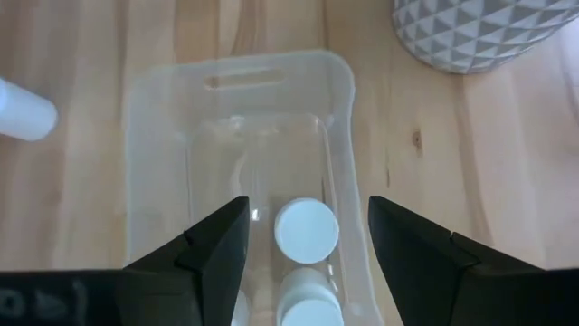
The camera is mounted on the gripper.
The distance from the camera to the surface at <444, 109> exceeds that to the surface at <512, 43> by 46 mm.
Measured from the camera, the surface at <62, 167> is 251 mm away.
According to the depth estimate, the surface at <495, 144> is 251 mm from the camera.
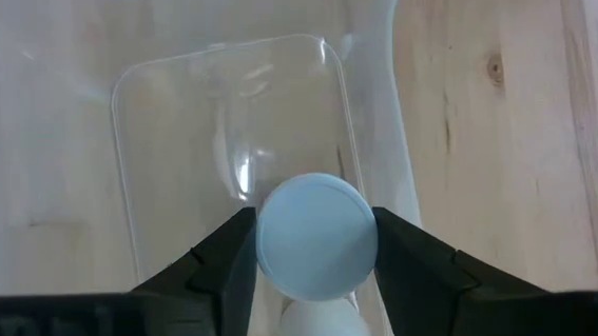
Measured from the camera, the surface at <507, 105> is 176 mm away.
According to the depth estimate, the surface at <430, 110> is 176 mm from the camera.
